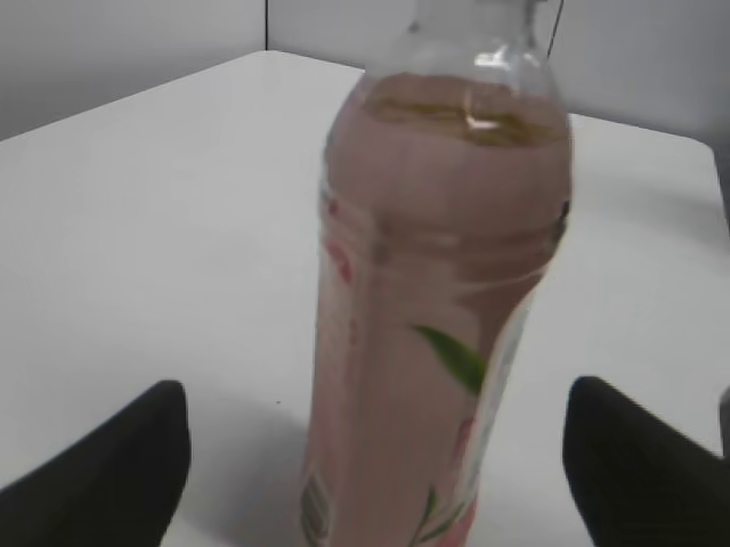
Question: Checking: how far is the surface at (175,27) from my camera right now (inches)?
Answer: 26.6 inches

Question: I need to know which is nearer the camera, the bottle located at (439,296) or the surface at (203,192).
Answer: the bottle located at (439,296)

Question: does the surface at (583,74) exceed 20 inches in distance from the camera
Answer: yes

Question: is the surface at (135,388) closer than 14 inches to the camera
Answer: yes

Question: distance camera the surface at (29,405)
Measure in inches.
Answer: 10.2 inches

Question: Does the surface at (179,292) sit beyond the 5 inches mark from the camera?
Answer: yes

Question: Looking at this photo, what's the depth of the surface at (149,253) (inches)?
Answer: 14.6 inches

